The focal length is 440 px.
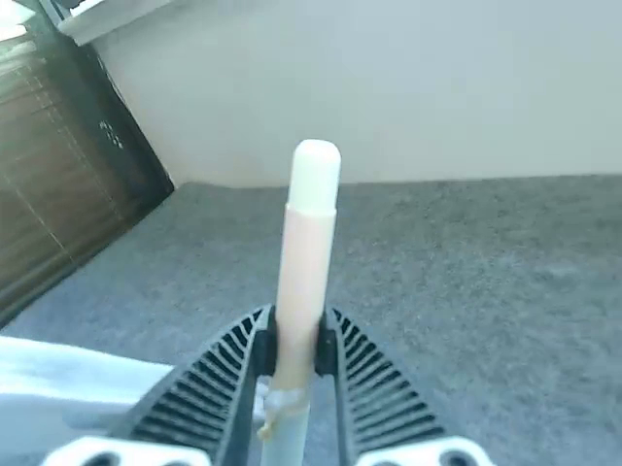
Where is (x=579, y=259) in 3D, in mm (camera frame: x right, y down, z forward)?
(176, 18, 300)

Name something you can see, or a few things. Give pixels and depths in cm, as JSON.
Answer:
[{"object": "pen", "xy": [306, 252], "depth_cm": 11.4}, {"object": "wall", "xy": [437, 87], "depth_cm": 40.1}]

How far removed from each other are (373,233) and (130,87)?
0.450 metres

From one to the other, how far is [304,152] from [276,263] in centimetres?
33.6

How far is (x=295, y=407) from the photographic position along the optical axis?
0.128m

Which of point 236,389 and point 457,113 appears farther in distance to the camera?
point 457,113

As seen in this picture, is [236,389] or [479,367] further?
[479,367]

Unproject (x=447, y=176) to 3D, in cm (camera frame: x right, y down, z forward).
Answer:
(12.8, -5.9, 44.8)

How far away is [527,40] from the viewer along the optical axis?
340 millimetres

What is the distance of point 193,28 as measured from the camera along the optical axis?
50.5 centimetres

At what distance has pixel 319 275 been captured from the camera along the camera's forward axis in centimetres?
11.8

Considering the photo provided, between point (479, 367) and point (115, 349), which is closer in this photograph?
point (479, 367)

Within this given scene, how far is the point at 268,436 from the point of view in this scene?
13.1 cm

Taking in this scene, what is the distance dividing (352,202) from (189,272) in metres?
0.199

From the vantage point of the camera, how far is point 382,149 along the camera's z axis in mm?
473

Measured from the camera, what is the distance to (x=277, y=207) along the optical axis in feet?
1.781

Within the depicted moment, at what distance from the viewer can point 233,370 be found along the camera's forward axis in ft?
0.328

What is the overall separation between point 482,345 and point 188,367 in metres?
0.221
